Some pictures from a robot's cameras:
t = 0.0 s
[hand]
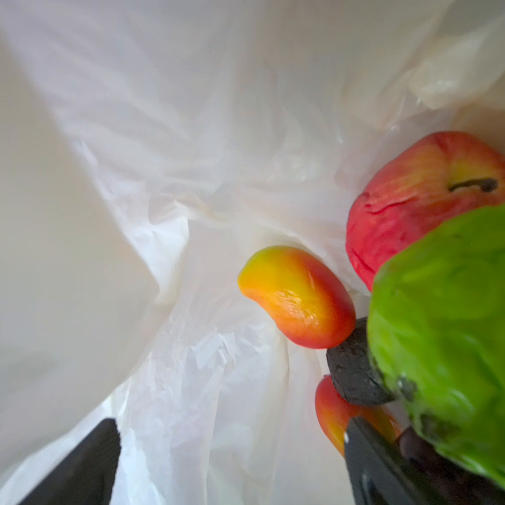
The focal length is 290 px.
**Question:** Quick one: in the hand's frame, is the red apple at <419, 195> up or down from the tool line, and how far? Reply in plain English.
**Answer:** Estimate: 6.0cm up.

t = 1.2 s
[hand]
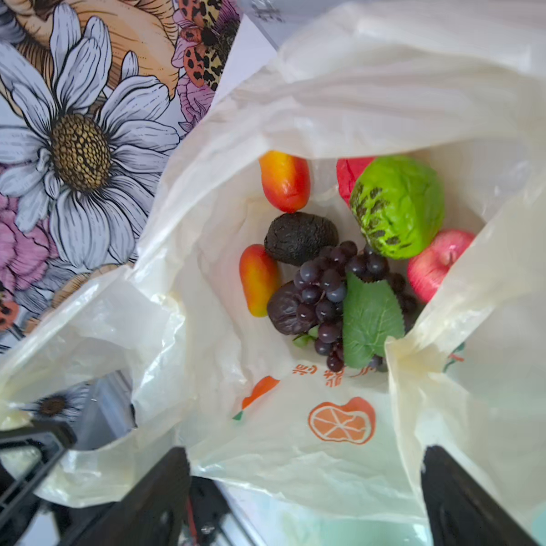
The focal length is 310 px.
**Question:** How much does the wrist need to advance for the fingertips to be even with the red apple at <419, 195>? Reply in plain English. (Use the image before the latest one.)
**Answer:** Roughly 5.8cm.

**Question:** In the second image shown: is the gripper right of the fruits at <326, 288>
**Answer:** nope

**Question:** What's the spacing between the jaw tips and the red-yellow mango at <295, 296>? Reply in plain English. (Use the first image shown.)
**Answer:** Around 11.3cm, I'd say.

